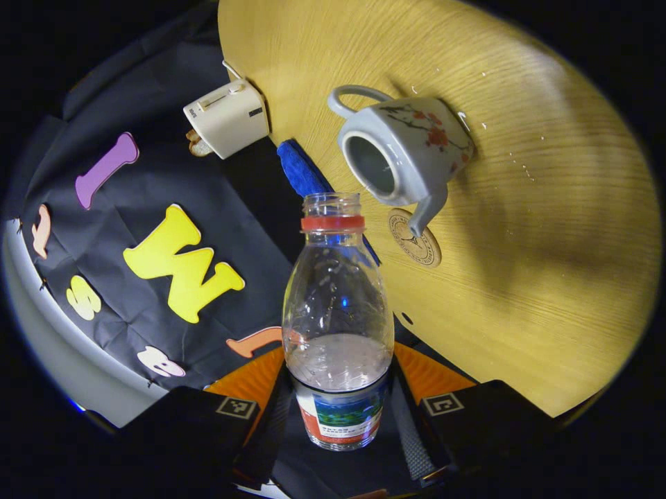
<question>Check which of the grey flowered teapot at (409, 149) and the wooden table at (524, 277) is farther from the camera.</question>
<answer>wooden table</answer>
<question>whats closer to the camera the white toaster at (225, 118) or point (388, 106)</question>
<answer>point (388, 106)</answer>
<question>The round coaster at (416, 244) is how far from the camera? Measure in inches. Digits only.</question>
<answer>13.4</answer>
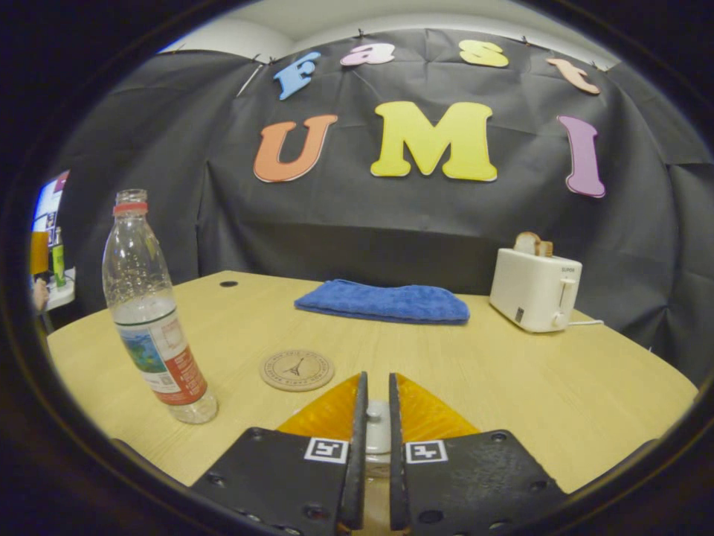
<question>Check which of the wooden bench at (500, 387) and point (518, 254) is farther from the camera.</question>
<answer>point (518, 254)</answer>
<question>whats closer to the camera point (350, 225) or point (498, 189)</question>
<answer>point (498, 189)</answer>
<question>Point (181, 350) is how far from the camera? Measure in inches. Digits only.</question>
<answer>5.8</answer>
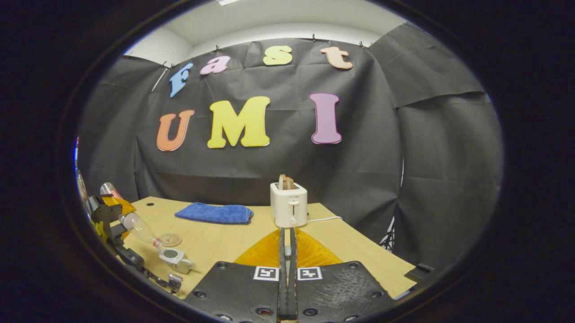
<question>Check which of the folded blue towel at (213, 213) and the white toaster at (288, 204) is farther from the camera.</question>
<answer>folded blue towel</answer>
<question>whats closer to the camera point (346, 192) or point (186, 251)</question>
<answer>point (186, 251)</answer>
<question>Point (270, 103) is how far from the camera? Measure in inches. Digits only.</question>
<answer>27.6</answer>
